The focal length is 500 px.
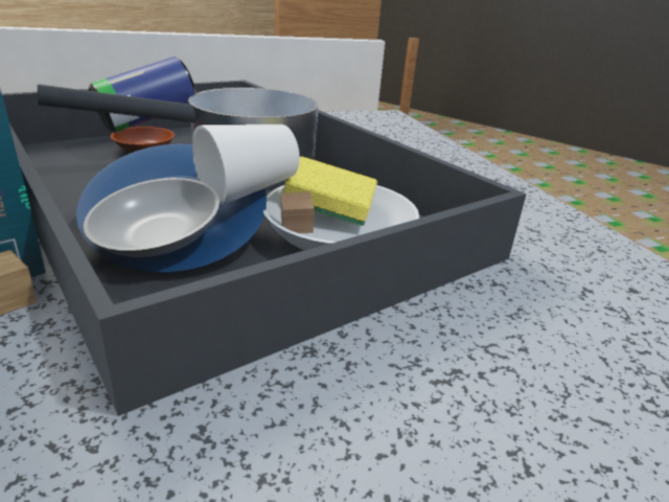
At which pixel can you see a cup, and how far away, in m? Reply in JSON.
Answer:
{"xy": [244, 158], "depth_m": 0.454}

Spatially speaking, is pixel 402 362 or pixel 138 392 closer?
pixel 138 392

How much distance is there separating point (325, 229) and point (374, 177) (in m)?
0.15

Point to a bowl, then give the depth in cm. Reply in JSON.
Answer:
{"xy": [142, 137], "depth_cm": 77.0}

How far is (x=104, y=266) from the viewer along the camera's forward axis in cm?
45.8

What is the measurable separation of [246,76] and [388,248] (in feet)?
2.71

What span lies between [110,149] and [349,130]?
36.1cm

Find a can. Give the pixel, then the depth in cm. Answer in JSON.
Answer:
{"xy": [146, 84], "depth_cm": 63.7}

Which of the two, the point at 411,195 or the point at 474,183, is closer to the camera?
the point at 474,183

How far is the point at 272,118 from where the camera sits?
0.60 m

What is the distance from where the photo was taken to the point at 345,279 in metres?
0.39

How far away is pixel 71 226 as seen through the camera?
1.708 ft

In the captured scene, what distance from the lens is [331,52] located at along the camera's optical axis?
3.717 ft

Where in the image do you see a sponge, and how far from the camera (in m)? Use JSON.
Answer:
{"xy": [333, 190], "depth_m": 0.523}

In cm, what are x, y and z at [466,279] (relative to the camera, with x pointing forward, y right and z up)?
(48.7, 12.9, -2.8)

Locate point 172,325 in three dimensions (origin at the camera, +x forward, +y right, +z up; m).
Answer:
(0.307, -0.100, -0.046)

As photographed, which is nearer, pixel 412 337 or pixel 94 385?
pixel 94 385

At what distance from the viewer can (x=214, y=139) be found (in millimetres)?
442

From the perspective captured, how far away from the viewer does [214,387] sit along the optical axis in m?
0.34

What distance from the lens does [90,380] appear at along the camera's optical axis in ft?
1.11

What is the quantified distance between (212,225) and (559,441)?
13.76 inches
